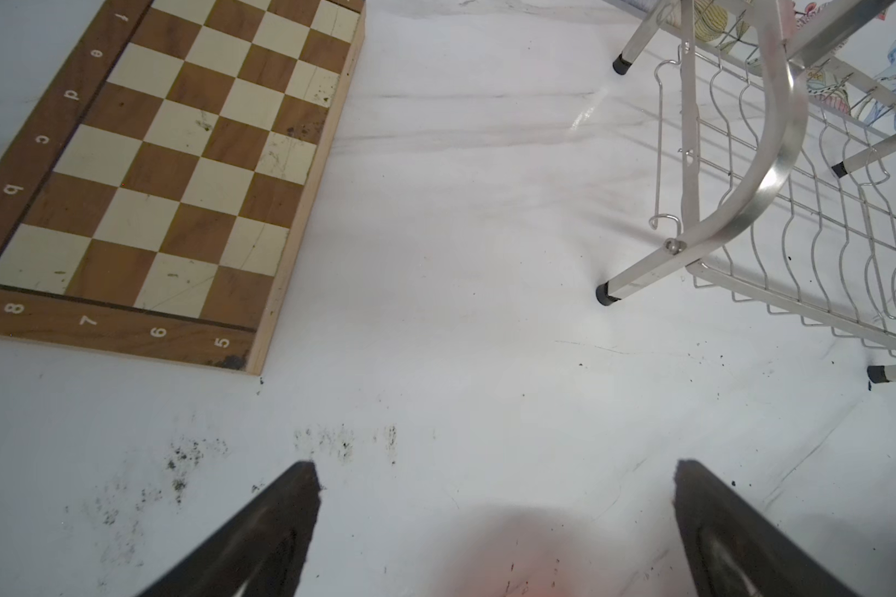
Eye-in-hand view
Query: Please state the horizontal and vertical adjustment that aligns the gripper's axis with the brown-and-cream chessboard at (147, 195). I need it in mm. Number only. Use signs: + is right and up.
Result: (-171, 39)
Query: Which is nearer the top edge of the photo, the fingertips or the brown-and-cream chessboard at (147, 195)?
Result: the brown-and-cream chessboard at (147, 195)
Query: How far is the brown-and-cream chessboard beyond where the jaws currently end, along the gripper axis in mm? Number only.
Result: 115
